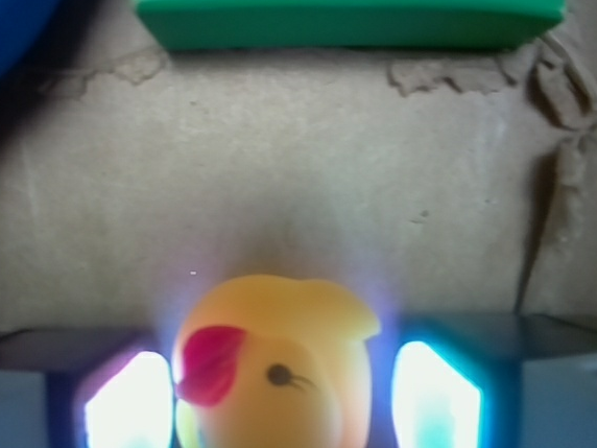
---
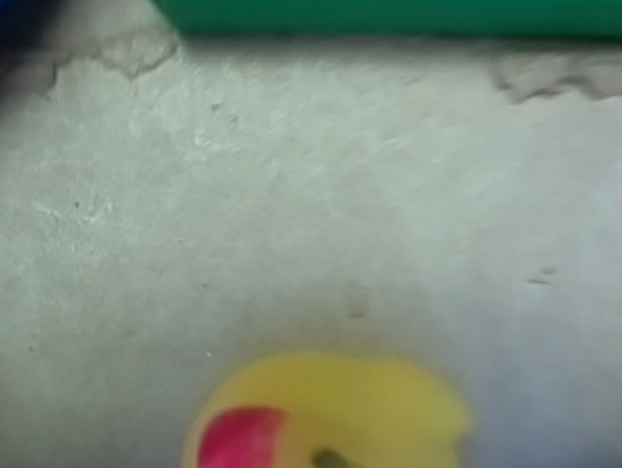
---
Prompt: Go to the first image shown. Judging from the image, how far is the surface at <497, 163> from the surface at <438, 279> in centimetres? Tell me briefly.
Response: Close to 2.4 cm.

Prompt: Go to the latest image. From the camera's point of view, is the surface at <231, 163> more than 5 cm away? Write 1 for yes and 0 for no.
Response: 1

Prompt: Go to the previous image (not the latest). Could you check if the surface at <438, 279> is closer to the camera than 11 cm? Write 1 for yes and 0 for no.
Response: 1

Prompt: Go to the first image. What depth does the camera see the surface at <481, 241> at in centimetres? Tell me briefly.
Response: Around 6.4 cm.

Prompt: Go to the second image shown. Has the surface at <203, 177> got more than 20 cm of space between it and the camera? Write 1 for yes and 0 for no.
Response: 0

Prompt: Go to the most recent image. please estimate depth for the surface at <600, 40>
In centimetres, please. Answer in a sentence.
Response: That's 8.5 cm.

